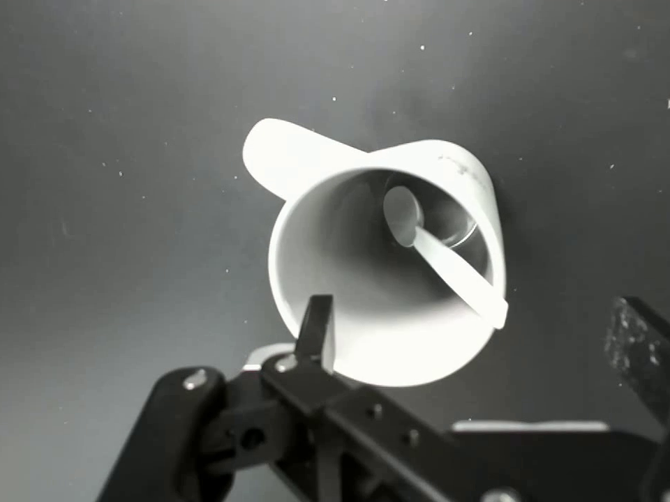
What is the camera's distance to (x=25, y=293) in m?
0.420

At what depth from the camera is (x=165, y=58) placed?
1.052ft

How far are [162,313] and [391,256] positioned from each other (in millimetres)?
191

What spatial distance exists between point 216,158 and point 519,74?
0.616 feet

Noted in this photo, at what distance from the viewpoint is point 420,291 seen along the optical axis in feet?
0.847

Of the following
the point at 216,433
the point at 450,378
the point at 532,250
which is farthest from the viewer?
the point at 450,378

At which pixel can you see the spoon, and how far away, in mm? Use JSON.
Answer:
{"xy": [447, 265], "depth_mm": 199}

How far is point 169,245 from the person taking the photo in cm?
36.4

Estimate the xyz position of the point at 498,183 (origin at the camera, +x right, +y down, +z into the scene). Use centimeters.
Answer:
(9.2, -3.8, 28.1)

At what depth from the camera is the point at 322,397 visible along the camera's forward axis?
0.100 meters

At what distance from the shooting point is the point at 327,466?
0.098 metres

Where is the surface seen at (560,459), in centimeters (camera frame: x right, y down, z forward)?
(3.9, 3.6, 8.5)

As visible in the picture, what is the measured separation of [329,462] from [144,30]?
0.303 metres

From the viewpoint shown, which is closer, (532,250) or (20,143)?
(532,250)

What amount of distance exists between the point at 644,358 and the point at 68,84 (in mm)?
361

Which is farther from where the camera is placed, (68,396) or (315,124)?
(68,396)

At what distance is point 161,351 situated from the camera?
0.395m

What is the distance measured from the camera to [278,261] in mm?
189
